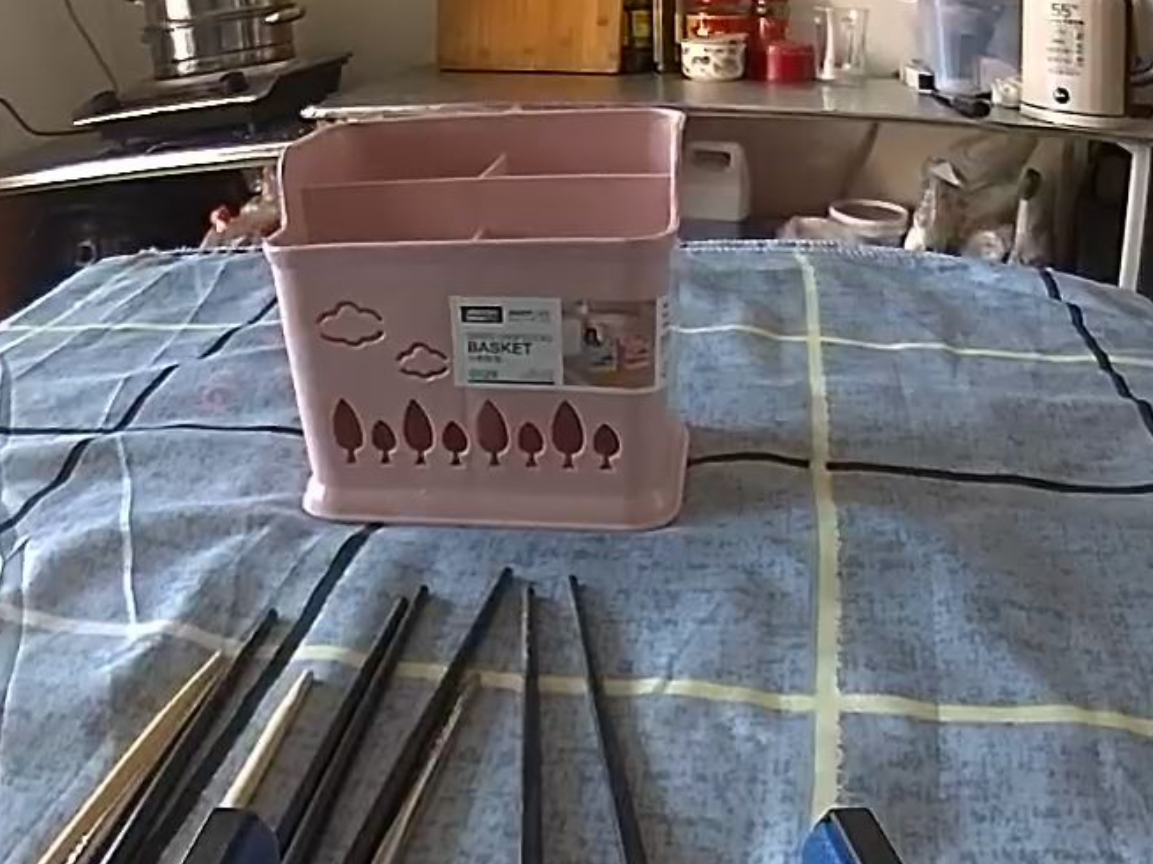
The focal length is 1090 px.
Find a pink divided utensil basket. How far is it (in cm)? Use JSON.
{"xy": [474, 280], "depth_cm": 36.1}
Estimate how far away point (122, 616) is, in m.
0.366
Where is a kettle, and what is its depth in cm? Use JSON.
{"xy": [1081, 65], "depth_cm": 110.3}
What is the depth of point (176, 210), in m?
1.593
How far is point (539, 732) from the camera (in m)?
0.300
